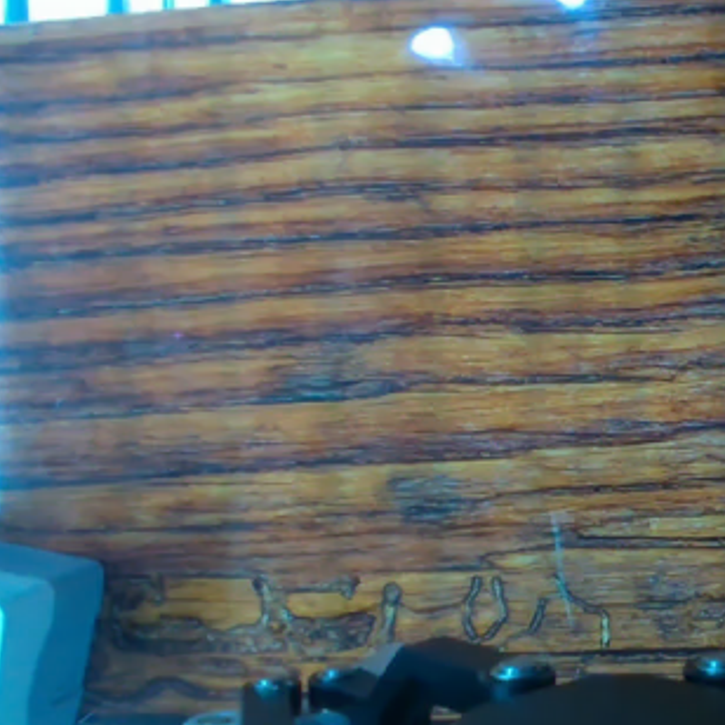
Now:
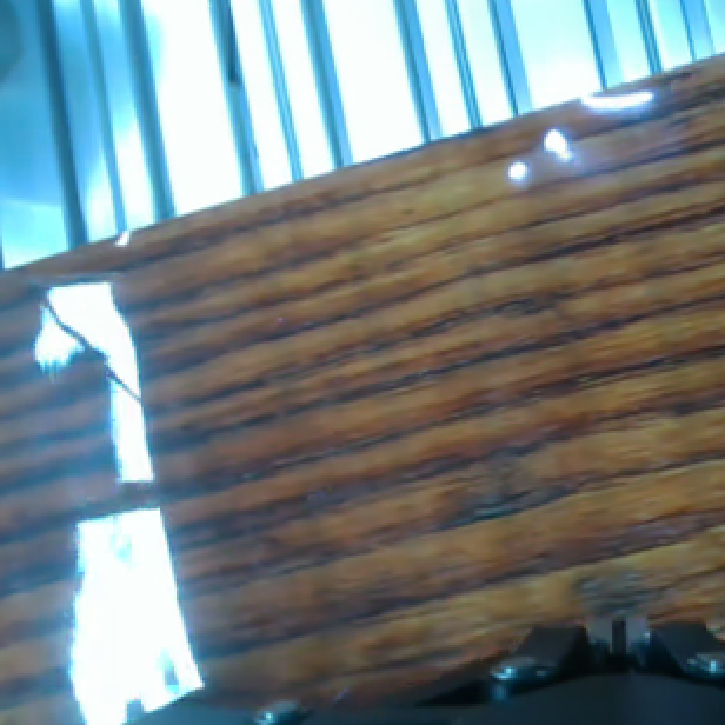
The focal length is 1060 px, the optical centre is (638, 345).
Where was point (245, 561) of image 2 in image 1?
[48, 398]
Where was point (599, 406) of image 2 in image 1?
[446, 308]
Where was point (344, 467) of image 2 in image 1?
[169, 320]
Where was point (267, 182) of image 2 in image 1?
[133, 1]
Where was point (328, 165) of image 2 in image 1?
out of view
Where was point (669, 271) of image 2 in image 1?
[543, 185]
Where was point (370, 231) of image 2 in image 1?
[236, 79]
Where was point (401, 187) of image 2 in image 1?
[277, 38]
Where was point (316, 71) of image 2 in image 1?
out of view
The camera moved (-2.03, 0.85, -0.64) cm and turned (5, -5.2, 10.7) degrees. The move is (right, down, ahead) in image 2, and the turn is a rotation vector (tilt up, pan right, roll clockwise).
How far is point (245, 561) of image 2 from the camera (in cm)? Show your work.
In image 1: (48, 398)
Lens distortion: small
Corrected for the turn = (48, 398) rotated by (-5, 5.2, -10.7) degrees = (189, 583)
Disparity in x = 189 − 245 = -56 px
Pixels from centre = 189 − 638 = -449 px
Depth = (focal length × move right − pixels from centre × move ahead) / disparity = (1060 × (-2.03) − (-449) × (-0.64)) / (-56) = (-2151.8 − 287.36) / (-56) = -2439.16 / (-56) = 43.6 cm
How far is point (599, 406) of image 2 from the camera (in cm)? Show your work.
In image 1: (446, 308)
Lens distortion: small
Corrected for the turn = (446, 308) rotated by (-5, 5.2, -10.7) degrees = (548, 427)
Disparity in x = 548 − 599 = -51 px
Pixels from centre = 548 − 638 = -90 px
Depth = (focal length × move right − pixels from centre × move ahead) / disparity = (1060 × (-2.03) − (-90) × (-0.64)) / (-51) = (-2151.8 − 57.6) / (-51) = -2209.4 / (-51) = 43.3 cm
